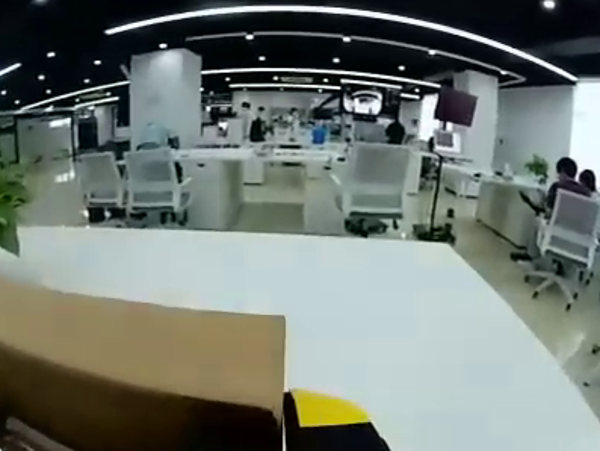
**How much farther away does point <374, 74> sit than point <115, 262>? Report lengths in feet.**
16.0 feet

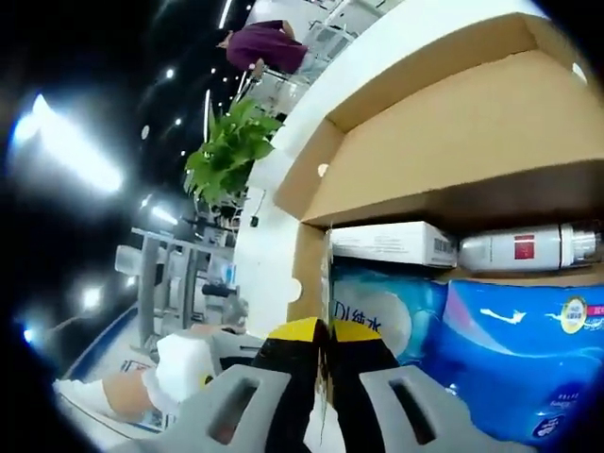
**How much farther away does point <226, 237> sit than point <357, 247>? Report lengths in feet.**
14.1 feet

